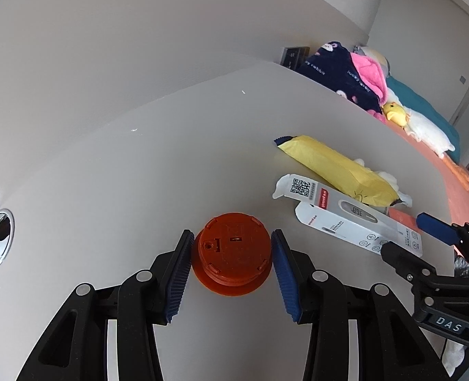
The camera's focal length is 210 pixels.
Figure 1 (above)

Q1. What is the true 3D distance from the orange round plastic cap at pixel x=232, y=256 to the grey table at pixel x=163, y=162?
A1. around 13.2 cm

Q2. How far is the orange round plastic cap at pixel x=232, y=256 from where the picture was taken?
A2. around 9.4 cm

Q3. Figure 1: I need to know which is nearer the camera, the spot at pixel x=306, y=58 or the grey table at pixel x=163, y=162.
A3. the grey table at pixel x=163, y=162

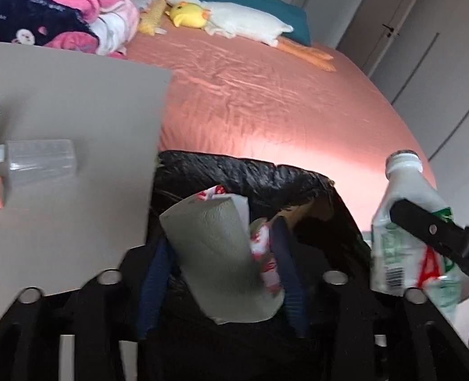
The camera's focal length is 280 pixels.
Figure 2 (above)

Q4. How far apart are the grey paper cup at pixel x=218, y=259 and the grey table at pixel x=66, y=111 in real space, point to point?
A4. around 25.6 cm

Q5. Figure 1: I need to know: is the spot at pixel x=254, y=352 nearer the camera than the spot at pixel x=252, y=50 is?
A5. yep

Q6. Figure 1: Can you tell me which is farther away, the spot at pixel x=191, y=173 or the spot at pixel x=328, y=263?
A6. the spot at pixel x=191, y=173

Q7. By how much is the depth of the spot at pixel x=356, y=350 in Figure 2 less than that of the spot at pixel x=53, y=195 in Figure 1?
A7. 9.4 cm

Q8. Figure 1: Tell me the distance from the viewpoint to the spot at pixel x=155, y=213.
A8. around 16.0 cm

